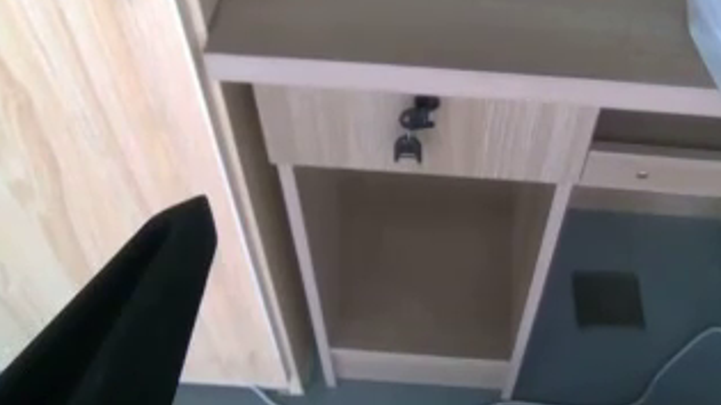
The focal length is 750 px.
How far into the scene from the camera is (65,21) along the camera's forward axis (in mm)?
594

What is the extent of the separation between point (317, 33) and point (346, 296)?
560 mm

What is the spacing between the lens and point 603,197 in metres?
1.293

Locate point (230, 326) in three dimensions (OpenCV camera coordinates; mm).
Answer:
(-163, 157, 945)

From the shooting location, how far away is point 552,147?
65.7 centimetres

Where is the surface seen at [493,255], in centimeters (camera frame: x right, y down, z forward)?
(20.6, 8.4, 114.2)

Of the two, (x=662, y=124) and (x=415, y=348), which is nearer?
(x=662, y=124)

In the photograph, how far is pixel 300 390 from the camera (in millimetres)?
1110

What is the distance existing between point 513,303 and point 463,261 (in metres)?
0.123

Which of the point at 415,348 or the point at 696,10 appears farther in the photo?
the point at 415,348

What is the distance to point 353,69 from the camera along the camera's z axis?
59.9 centimetres

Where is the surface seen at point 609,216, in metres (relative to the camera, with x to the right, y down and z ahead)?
(0.445, 0.026, 1.297)

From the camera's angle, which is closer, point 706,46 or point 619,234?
point 706,46

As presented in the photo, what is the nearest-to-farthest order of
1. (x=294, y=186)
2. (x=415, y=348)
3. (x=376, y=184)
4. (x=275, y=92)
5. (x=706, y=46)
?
(x=706, y=46) < (x=275, y=92) < (x=294, y=186) < (x=415, y=348) < (x=376, y=184)

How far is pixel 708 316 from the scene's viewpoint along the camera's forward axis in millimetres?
1176

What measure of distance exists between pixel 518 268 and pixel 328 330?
277 millimetres

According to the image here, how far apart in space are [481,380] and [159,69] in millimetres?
696

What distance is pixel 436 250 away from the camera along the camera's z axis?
1.152 m

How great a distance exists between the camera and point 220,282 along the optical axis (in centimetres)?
87.0

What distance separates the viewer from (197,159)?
0.699 meters

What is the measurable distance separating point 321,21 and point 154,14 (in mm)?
131

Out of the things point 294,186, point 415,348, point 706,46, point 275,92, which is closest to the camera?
point 706,46

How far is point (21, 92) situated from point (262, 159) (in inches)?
8.66
